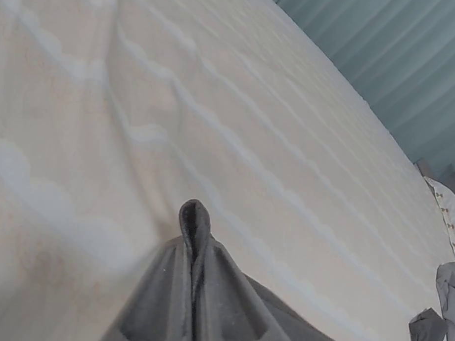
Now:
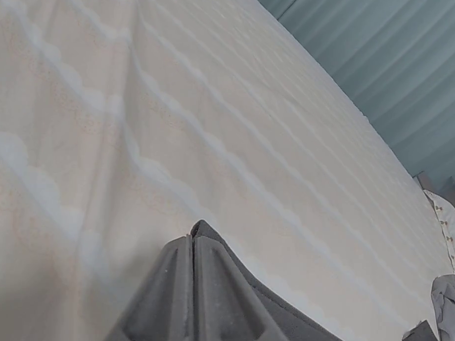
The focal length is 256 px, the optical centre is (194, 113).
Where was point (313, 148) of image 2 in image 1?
[314, 127]
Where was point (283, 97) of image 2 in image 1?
[282, 74]
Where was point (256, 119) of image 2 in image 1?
[254, 94]
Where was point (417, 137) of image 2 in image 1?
[415, 122]
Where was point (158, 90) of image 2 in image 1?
[147, 59]
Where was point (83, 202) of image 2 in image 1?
[55, 177]
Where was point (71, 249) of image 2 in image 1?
[40, 232]
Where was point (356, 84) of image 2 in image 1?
[355, 68]
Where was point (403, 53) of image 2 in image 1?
[402, 37]
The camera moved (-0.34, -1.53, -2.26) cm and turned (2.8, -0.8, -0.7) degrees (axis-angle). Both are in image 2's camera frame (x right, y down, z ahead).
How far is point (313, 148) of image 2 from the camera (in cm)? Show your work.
In image 1: (314, 127)
Lens distortion: too large to triangulate
Depth by eye ≈ 39.7 cm
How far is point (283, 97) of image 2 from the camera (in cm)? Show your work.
In image 1: (282, 74)
Lens distortion: small
With the camera's turn undone = (282, 74) rotated by (-2.8, 0.8, 0.7) degrees = (286, 88)
Disparity in y = 88 − 97 = -9 px, too small to triangulate
Depth by eye ≈ 45.2 cm
